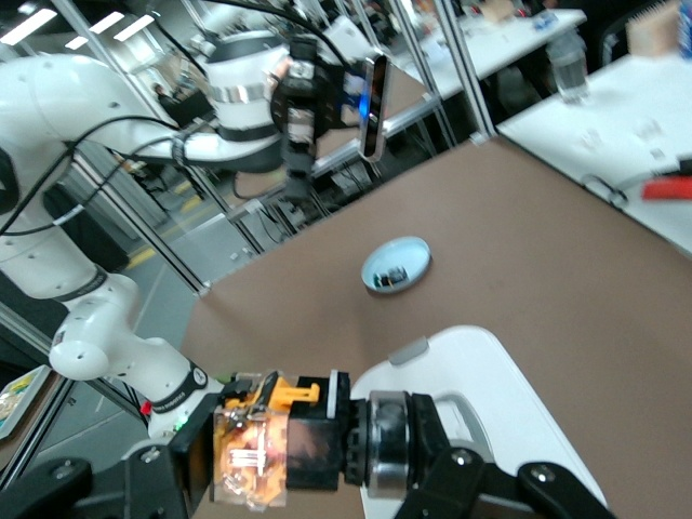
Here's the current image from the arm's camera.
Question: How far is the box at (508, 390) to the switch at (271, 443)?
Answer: 45.1cm

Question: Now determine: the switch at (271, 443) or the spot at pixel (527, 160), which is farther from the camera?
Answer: The spot at pixel (527, 160)

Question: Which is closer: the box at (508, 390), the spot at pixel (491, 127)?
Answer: The box at (508, 390)

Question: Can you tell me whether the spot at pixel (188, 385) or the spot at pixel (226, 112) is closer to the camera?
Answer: The spot at pixel (226, 112)

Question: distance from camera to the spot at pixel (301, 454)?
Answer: 13.3cm

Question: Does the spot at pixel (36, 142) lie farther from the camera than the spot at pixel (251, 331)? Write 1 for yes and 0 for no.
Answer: 0

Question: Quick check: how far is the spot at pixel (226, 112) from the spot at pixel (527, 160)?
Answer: 93.7cm

